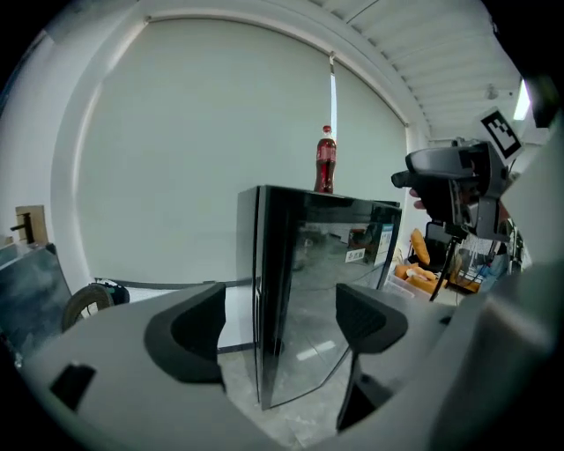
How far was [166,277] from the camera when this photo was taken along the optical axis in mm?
592

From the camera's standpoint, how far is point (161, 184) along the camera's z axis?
504 millimetres

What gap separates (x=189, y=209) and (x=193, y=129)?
1.330 feet

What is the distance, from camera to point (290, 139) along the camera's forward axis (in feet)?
2.379

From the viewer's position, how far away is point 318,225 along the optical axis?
16.7 cm

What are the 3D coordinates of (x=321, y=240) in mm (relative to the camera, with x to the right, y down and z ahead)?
(42, 18, 140)

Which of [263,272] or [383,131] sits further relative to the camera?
[383,131]

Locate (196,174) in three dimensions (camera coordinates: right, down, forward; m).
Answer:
(-0.422, -0.240, 0.570)

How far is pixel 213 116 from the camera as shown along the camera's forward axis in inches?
20.93

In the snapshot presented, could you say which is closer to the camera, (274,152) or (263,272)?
(263,272)

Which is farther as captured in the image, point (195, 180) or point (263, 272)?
point (195, 180)

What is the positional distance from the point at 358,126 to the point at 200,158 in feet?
4.123

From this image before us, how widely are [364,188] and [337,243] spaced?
1.205 meters

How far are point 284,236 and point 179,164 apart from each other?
0.695m

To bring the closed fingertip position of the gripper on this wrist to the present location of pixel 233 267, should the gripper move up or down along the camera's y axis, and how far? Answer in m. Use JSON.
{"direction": "down", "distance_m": 0.212}

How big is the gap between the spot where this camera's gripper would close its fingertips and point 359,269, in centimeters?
18.6

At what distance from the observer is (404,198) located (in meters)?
1.556

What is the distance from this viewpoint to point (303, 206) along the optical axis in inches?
6.18

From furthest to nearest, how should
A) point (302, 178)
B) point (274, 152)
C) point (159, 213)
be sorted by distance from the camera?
point (302, 178), point (274, 152), point (159, 213)

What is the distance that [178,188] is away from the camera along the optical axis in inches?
21.45

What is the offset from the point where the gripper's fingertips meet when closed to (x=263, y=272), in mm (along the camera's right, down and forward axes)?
(-31, 7, 45)

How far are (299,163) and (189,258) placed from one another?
2.798 feet

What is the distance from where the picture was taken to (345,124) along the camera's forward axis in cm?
86.9

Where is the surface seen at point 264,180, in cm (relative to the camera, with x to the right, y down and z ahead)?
(-9.8, -24.1, 71.7)

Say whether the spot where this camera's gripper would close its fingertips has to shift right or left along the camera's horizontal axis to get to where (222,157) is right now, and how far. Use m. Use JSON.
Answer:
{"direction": "left", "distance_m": 0.313}

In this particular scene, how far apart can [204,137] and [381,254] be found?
33.19 inches

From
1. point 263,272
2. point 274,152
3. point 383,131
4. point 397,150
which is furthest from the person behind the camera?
point 397,150
